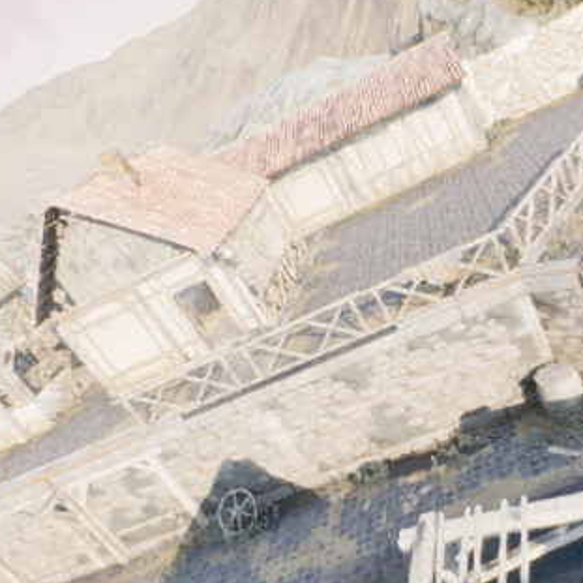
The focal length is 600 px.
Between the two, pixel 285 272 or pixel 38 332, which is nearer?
pixel 38 332

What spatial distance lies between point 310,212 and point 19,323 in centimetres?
1155

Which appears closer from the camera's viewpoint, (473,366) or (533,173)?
(473,366)

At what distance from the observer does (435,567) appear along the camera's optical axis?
7736 millimetres

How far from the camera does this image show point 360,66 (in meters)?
41.4

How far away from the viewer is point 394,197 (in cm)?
2467

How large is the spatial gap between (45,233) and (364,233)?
406 inches

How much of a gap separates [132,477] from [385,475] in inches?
269

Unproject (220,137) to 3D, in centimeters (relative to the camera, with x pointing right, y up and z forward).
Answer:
(-408, 951, 3999)

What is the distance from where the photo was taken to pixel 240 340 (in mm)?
18535

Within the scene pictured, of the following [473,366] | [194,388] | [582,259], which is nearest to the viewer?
[582,259]

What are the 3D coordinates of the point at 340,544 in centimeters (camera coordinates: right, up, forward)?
(115, -580, 1336)

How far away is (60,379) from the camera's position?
22.3 meters

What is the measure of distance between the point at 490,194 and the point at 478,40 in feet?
42.3

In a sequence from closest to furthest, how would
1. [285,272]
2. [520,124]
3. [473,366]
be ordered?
[473,366]
[285,272]
[520,124]

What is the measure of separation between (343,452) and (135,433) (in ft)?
17.6

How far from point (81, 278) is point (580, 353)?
45.1 ft

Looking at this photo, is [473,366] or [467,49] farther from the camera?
[467,49]

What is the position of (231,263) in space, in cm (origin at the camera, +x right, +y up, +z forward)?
(-149, 71, 1705)

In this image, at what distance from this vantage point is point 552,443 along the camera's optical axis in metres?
12.2

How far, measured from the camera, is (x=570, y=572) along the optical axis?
942 centimetres

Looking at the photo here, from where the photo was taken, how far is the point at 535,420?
1305cm

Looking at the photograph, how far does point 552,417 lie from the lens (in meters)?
12.8
